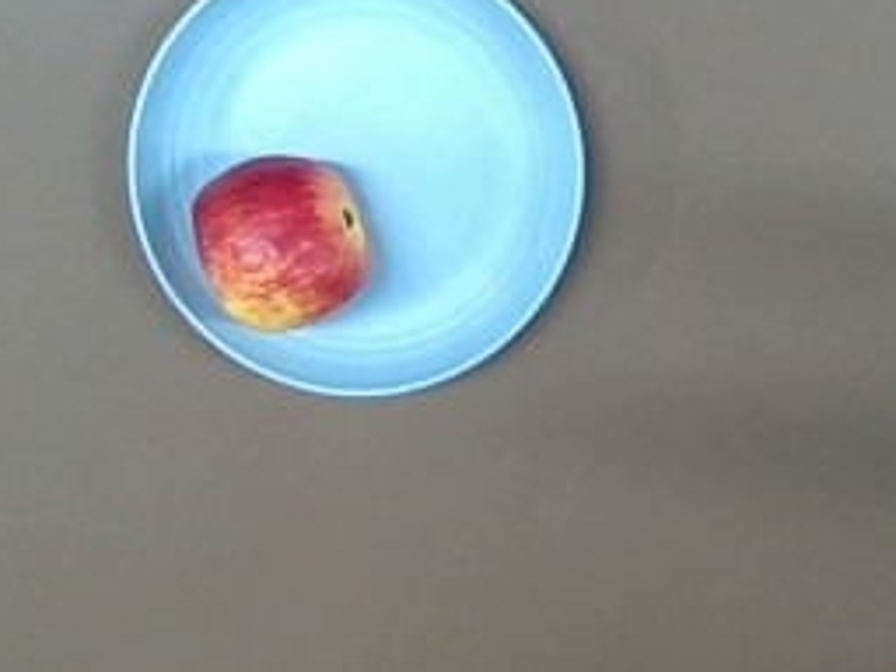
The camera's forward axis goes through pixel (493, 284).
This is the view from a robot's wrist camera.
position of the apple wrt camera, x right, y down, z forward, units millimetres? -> (-85, -14, 551)
